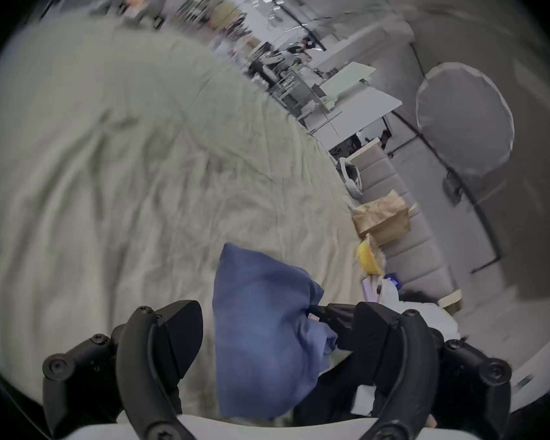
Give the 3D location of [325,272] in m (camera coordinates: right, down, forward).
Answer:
(0.106, 0.111, 0.365)

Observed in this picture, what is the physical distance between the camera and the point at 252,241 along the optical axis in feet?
0.77

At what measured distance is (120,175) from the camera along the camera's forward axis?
12.8 cm

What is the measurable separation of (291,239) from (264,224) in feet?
0.22

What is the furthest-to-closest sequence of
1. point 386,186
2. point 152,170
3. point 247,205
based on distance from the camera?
point 386,186, point 247,205, point 152,170

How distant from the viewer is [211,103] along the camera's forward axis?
31.5cm

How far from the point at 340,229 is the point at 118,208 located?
591mm

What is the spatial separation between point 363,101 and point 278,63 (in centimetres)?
204.5

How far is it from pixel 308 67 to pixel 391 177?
542.7cm

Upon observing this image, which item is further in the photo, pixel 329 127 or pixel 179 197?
pixel 329 127

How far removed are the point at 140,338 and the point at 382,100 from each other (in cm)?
362.4

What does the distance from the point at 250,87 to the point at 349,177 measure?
0.80m

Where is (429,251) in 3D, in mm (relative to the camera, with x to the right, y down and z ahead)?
(808, 167, 727)

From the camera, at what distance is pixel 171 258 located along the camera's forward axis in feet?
0.46

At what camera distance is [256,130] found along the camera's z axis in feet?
1.39

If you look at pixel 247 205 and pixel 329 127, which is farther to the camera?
pixel 329 127

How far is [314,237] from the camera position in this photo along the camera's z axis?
398 mm

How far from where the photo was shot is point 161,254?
0.14 metres

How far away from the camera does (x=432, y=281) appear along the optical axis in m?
0.67

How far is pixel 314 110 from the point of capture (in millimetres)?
3841

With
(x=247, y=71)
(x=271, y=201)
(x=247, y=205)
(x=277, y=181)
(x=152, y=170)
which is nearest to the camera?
(x=152, y=170)

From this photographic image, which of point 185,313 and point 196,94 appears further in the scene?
point 196,94

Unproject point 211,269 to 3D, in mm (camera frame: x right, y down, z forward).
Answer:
(-63, 48, 170)
